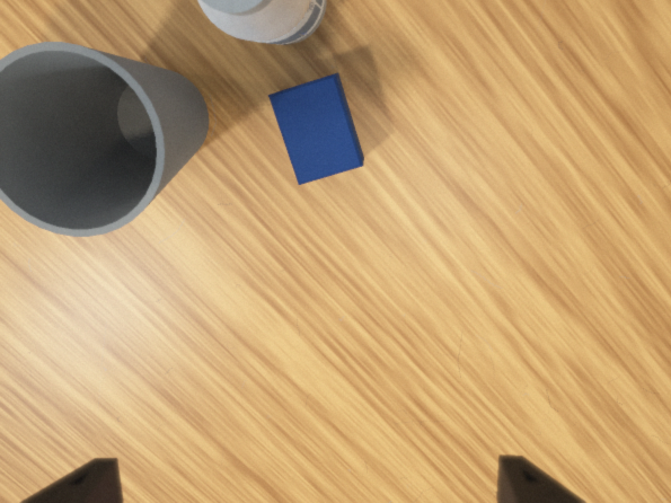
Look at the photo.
- the cup offset left or right of the jaws: Left: 13 cm
- the block approach-axis distance ahead of gripper: 20 cm
- range to the point at x=46, y=350 from gripper tips: 31 cm
- TCP to the cup along tool axis: 20 cm
- gap fingertips the point at x=381, y=273: 24 cm
